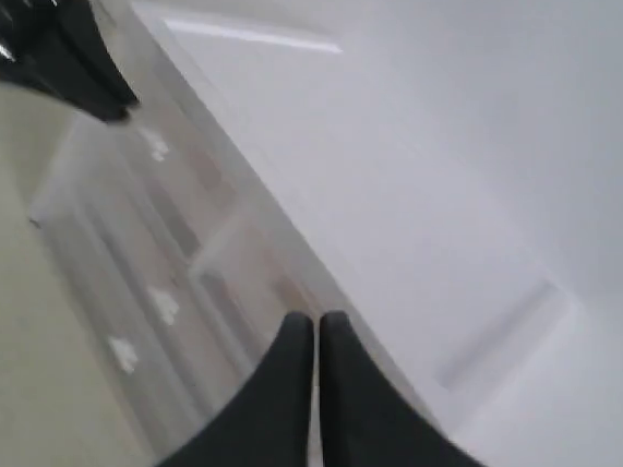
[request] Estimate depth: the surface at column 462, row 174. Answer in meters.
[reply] 0.49 m
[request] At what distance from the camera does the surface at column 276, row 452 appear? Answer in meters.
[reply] 0.07 m
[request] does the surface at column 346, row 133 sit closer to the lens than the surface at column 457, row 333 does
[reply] no
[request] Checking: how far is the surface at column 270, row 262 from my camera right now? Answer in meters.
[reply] 0.32 m
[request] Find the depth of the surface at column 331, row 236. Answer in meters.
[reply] 0.32 m
